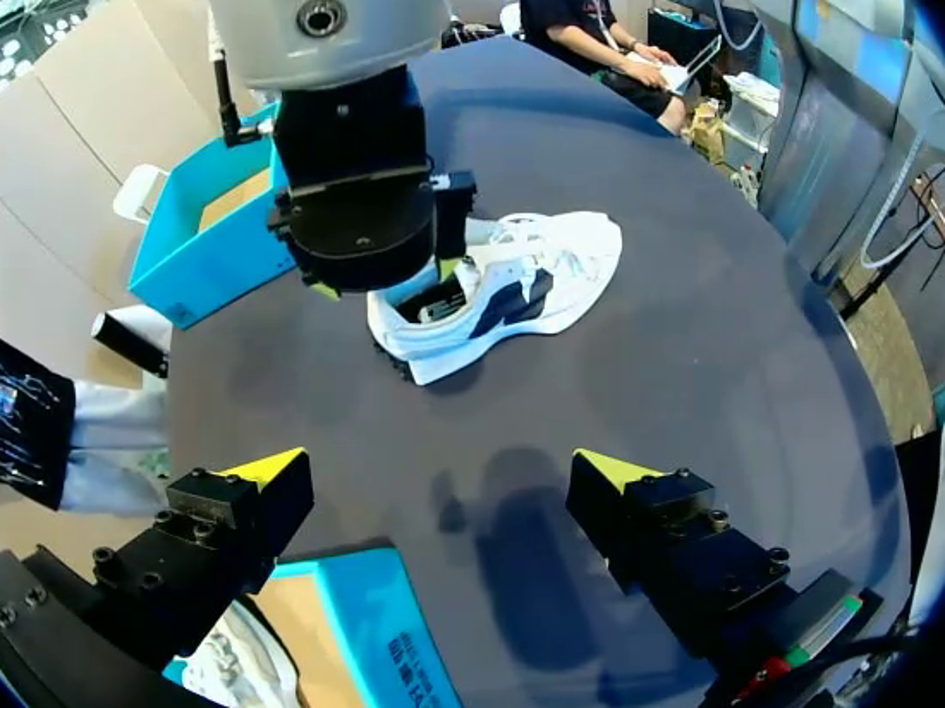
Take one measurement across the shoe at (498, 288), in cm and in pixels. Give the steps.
Actual size: about 12.0 cm
Edges: (472, 222), (516, 334)
Size in pixels = sqrt((516 - 472)^2 + (334 - 222)^2) = 120 px
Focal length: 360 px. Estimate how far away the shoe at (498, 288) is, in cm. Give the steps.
Depth = focal length * actual size / size in pixels = 360 * 12.0 / 120 = 36.0 cm
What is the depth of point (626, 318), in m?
0.366
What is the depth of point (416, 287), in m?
0.366
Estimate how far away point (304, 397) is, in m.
0.407
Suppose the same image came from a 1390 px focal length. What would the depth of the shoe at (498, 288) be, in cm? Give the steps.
Depth = focal length * actual size / size in pixels = 1390 * 12.0 / 120 = 139.0 cm
